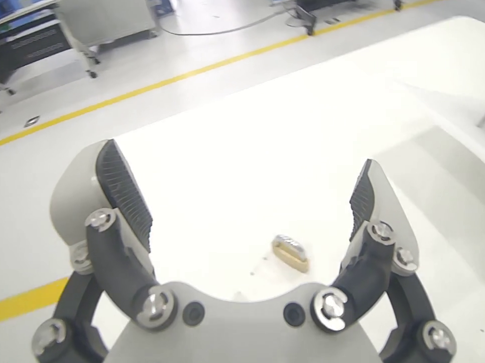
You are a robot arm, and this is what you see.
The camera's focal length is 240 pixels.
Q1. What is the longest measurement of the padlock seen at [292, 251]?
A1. 5.1 cm

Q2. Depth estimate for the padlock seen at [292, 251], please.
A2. 26.1 cm

